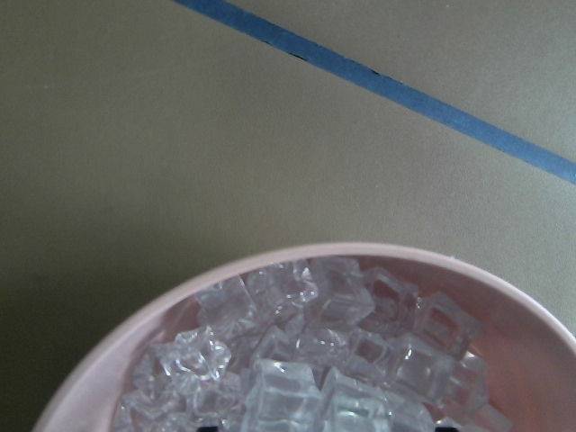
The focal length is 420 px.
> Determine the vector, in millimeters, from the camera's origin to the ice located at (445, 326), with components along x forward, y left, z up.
(173, -65, -46)
